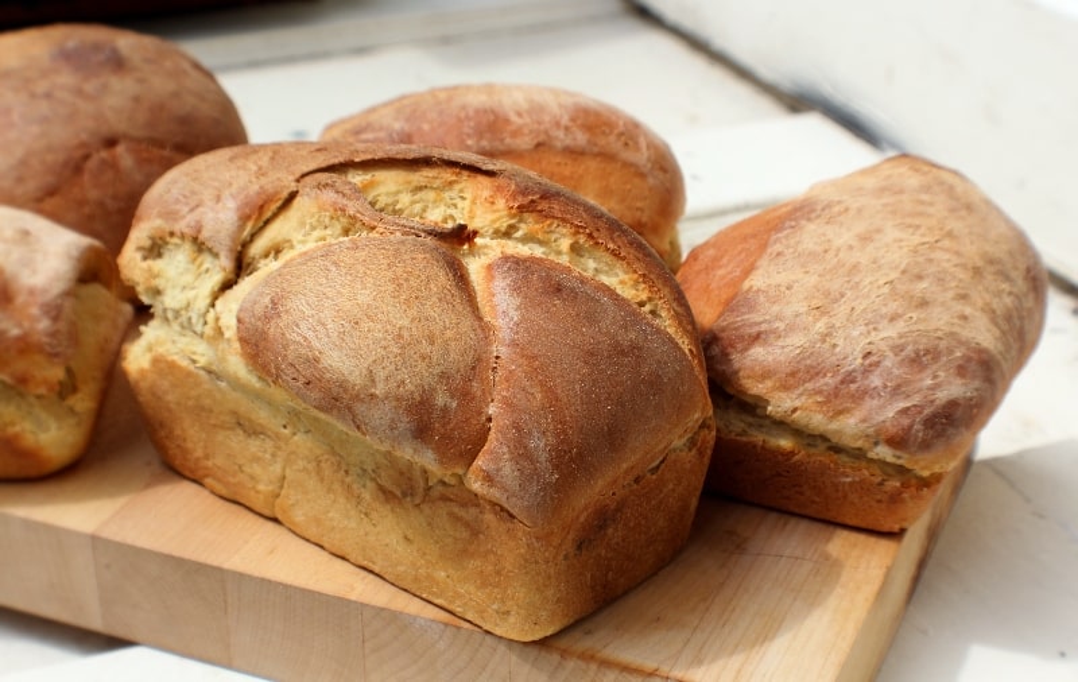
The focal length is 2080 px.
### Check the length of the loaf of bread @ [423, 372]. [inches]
The physical length of the loaf of bread @ [423, 372] comes to roughly 8.7 inches.

